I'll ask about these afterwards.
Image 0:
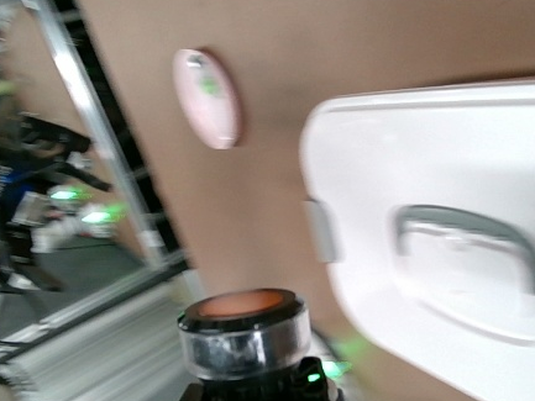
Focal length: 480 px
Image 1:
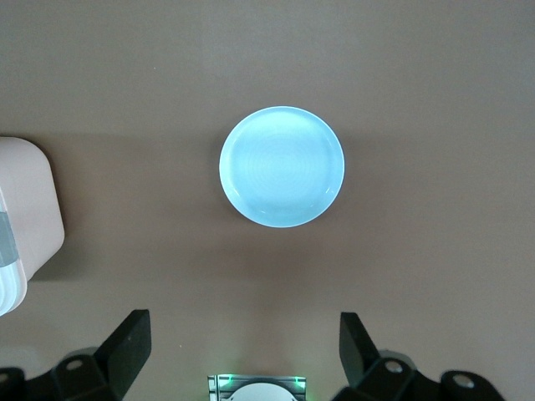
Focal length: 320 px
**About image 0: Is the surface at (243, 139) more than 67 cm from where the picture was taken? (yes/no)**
Yes.

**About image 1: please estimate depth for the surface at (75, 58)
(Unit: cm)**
Looking through the camera, the surface at (75, 58) is about 44 cm away.

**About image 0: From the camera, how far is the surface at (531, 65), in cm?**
The surface at (531, 65) has a depth from the camera of 38 cm.

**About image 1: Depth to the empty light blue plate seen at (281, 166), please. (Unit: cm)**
The empty light blue plate seen at (281, 166) sits 49 cm from the camera.

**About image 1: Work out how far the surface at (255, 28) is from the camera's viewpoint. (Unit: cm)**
Measured from the camera, the surface at (255, 28) is 43 cm away.

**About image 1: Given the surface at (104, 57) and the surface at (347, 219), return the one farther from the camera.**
Measured from the camera, the farther of the surface at (104, 57) and the surface at (347, 219) is the surface at (347, 219).

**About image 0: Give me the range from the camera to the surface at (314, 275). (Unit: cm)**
The camera depth at the surface at (314, 275) is 86 cm.

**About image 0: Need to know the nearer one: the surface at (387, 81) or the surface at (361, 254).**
Depth-wise, of the surface at (387, 81) and the surface at (361, 254), the nearer is the surface at (361, 254).

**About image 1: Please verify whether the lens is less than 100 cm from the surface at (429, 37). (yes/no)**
Yes.

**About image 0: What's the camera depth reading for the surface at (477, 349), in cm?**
From the lens, the surface at (477, 349) is about 33 cm away.

